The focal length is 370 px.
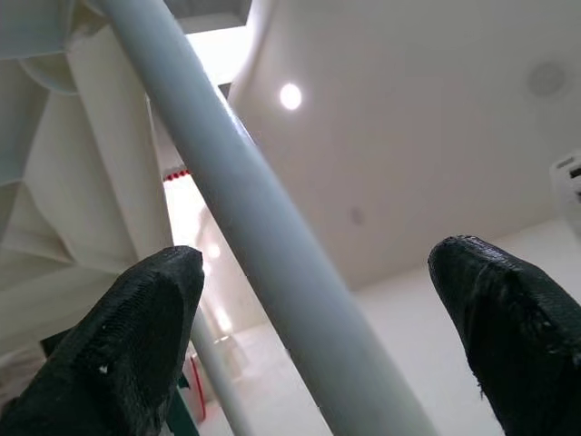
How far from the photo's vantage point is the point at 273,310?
0.478 ft

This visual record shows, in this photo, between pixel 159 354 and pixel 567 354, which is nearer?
pixel 567 354

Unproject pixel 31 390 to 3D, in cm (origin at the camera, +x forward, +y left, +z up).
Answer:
(5.8, 4.0, -2.7)

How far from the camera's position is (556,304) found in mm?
64

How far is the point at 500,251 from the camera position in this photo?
84 mm

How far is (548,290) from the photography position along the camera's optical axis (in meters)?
0.067

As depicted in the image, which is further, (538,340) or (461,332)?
(461,332)

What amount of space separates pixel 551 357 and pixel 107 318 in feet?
0.250

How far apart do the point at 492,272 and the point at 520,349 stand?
0.050ft

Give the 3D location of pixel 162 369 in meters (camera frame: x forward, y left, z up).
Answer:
(0.078, 0.027, -0.033)

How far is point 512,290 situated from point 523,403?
21 millimetres

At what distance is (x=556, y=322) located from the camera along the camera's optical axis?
0.201 ft

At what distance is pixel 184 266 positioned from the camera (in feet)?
0.296

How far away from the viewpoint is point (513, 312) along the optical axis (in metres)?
0.068

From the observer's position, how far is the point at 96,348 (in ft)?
0.200

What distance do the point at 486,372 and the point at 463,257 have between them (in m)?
0.025

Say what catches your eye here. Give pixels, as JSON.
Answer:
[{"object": "ceiling lamp", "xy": [290, 95]}]
